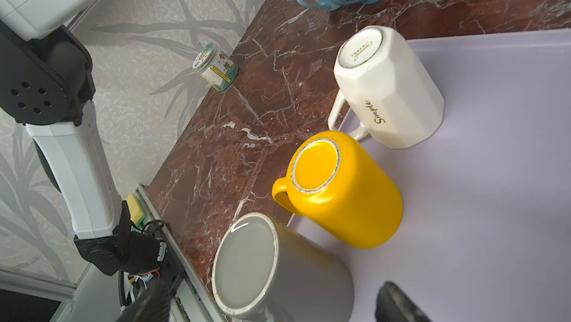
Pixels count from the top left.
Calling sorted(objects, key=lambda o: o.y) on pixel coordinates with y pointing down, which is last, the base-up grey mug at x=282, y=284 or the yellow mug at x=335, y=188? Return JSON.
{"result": "the base-up grey mug"}
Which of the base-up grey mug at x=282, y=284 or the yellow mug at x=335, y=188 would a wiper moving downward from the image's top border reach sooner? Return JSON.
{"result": "the yellow mug"}
